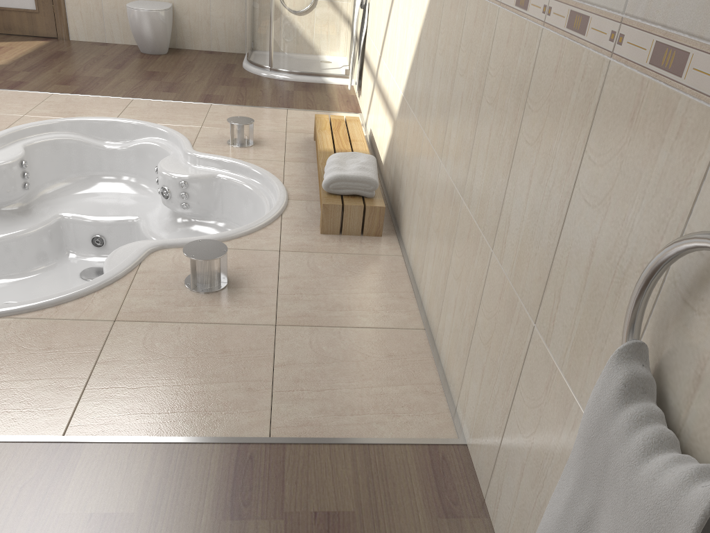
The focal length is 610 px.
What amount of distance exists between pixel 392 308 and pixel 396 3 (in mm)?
1631

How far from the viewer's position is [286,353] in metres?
1.86

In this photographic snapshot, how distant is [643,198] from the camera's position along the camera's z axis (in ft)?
2.78

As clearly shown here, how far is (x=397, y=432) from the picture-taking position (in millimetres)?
1612

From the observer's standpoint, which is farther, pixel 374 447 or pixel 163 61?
pixel 163 61

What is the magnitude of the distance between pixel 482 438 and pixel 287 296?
35.5 inches

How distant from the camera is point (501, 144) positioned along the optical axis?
4.67 feet

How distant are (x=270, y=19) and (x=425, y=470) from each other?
4043 millimetres

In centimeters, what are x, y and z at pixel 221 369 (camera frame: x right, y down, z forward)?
(-38, 30, 177)

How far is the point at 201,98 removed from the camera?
4.18 m

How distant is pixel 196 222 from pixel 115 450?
1961 mm

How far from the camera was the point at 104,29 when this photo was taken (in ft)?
17.6

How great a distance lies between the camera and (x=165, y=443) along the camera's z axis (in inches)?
59.4

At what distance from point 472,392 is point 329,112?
297 cm

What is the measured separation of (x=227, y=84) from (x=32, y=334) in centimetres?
315

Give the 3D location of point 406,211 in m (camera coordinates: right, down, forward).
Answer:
(0.21, -0.23, 2.52)

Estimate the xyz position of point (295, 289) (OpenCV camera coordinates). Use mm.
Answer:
(-210, 80, 2177)

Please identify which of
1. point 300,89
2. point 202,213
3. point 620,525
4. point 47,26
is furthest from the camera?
point 47,26

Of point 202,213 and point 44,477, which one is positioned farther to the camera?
point 202,213

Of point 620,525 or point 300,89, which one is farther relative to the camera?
point 300,89

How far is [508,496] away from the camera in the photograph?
4.26 ft

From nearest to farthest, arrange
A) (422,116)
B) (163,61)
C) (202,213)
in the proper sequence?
(422,116), (202,213), (163,61)

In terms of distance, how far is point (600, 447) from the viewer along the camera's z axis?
0.80m
